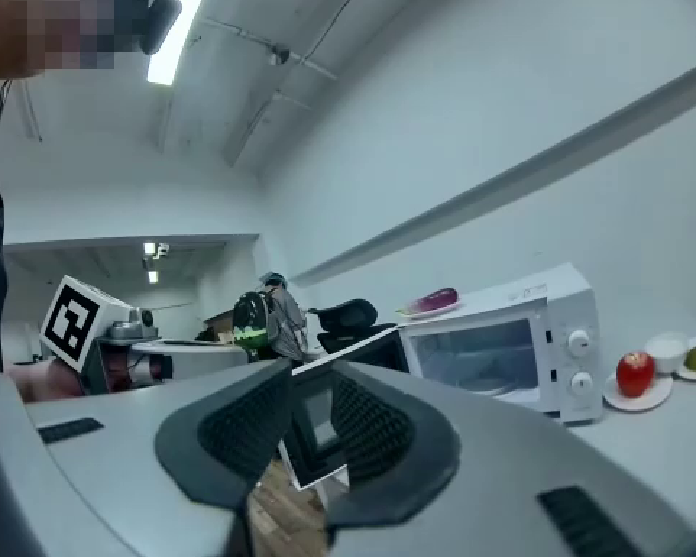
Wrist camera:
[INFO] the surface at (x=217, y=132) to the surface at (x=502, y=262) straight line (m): 3.15
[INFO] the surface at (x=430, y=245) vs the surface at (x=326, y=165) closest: surface at (x=430, y=245)
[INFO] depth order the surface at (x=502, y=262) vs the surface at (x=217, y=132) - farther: surface at (x=217, y=132)
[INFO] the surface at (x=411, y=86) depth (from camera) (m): 1.25
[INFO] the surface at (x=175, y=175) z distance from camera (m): 1.92
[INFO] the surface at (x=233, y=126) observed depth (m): 2.04
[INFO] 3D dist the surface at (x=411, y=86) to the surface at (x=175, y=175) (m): 2.62
